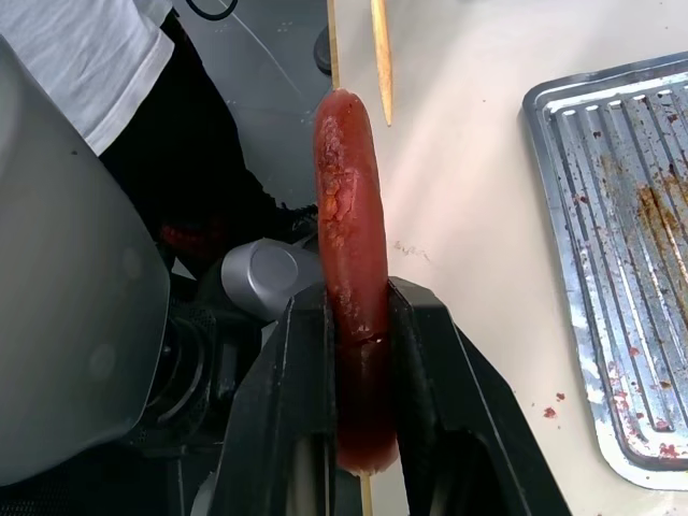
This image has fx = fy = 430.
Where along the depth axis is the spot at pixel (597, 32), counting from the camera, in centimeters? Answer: 28.2 centimeters.
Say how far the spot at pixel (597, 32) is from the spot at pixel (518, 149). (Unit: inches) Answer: 4.0 inches.
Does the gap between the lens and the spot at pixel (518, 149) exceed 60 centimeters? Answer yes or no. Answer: No.
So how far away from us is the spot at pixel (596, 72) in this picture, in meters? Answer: 0.253 meters.
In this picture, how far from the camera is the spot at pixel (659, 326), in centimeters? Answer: 19.7 centimeters.
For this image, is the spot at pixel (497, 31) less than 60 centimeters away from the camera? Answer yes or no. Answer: Yes.
